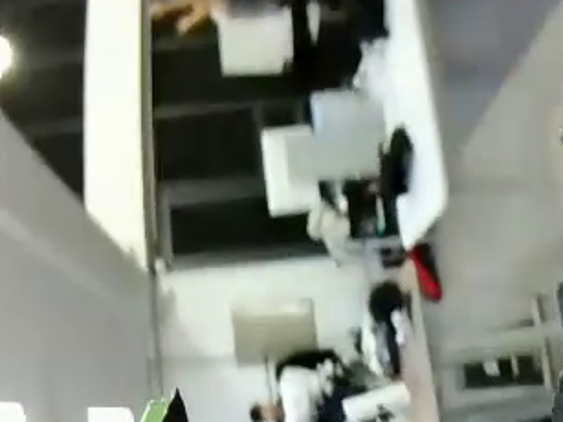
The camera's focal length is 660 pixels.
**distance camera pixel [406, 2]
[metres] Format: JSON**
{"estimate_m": 2.022}

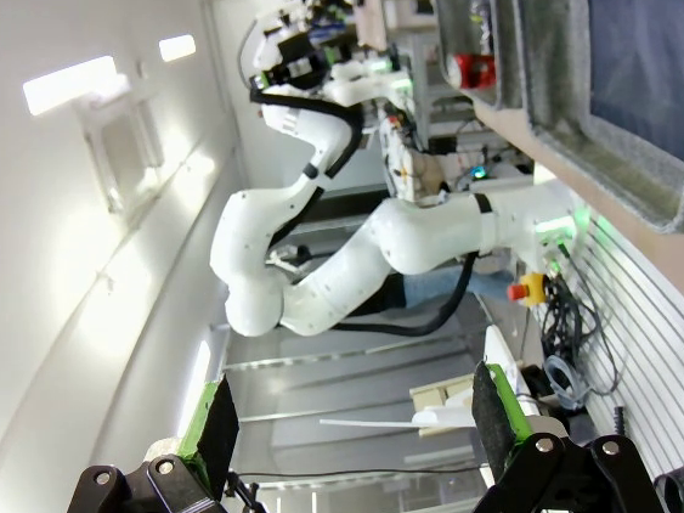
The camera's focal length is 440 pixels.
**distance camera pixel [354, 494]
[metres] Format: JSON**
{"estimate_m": 2.944}

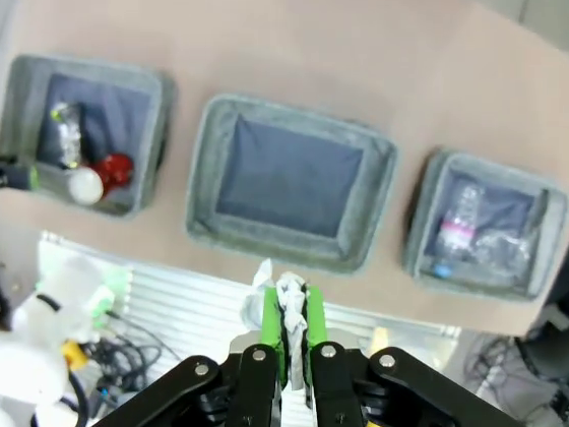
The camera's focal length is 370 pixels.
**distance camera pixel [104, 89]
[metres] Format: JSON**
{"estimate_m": 0.541}

